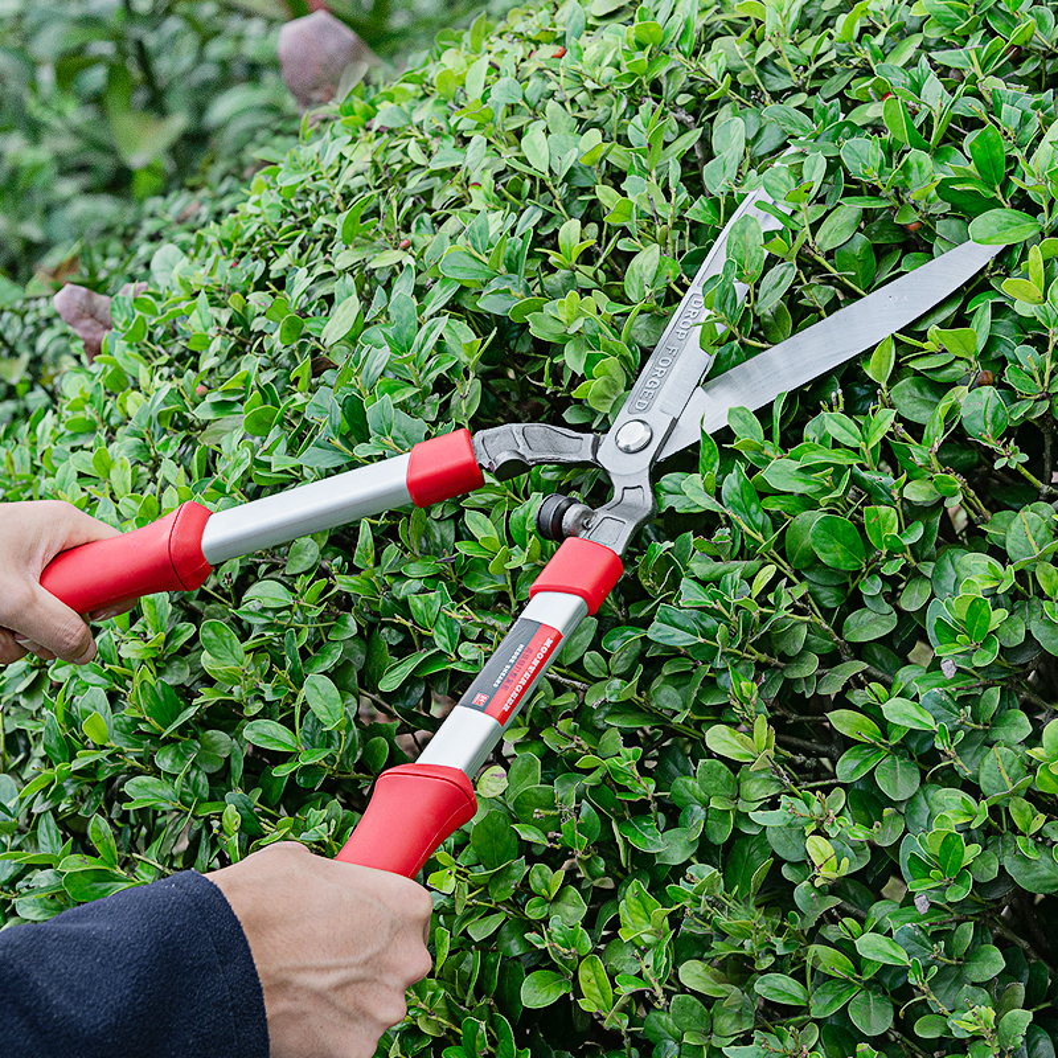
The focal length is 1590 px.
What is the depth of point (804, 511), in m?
0.86
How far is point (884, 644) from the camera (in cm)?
86.7
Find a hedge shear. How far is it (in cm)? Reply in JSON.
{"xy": [570, 521], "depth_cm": 90.2}
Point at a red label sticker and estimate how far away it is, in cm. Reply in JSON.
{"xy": [512, 669], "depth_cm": 84.9}
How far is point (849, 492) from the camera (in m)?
0.86
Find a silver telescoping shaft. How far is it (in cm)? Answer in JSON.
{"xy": [306, 511], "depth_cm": 92.3}
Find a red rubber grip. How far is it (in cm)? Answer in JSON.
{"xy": [132, 564], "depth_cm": 94.7}
